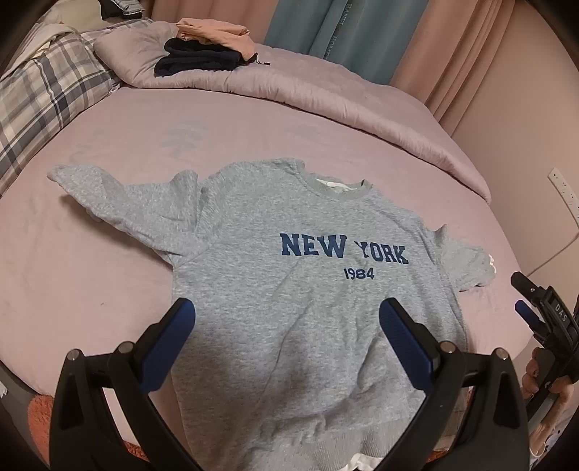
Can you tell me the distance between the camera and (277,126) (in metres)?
0.476

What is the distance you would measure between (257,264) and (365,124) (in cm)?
56.4

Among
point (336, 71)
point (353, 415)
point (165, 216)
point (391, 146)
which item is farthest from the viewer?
point (336, 71)

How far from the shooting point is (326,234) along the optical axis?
310 millimetres

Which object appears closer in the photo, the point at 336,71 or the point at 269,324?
the point at 269,324

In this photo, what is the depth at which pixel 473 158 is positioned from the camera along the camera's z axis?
3.499 ft

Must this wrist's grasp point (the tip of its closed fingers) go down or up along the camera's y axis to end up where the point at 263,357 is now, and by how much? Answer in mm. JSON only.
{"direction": "down", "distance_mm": 80}

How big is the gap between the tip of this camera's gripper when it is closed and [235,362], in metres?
0.108

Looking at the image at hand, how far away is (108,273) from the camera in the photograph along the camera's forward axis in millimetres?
191

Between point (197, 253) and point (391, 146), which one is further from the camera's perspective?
point (391, 146)

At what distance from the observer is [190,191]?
0.869 feet

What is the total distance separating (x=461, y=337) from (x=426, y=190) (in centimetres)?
40.8

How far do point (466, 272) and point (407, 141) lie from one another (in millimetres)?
462

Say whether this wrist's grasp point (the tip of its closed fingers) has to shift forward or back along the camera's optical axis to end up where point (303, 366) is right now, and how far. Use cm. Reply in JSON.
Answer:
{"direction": "forward", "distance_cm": 6.6}

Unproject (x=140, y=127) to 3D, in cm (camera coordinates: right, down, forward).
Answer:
(-31.6, -23.4, 35.3)

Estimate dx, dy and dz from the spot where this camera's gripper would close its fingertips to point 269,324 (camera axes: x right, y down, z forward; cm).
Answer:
(-2.0, 5.3, 8.4)

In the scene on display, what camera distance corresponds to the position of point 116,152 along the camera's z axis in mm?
297

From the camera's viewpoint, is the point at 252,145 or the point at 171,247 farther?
the point at 252,145

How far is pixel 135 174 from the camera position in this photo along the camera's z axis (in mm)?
282

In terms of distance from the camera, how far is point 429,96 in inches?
41.64

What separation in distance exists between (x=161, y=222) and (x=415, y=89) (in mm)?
1576

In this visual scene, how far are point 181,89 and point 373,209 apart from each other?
0.625 meters

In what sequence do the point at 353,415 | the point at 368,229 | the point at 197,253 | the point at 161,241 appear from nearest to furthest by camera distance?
the point at 353,415, the point at 161,241, the point at 197,253, the point at 368,229

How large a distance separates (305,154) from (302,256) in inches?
9.68

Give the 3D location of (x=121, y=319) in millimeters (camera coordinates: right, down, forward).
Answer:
(-174, 84, 171)

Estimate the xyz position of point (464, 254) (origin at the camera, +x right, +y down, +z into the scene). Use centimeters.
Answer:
(41.4, 3.9, 40.8)

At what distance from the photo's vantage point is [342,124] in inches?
23.48
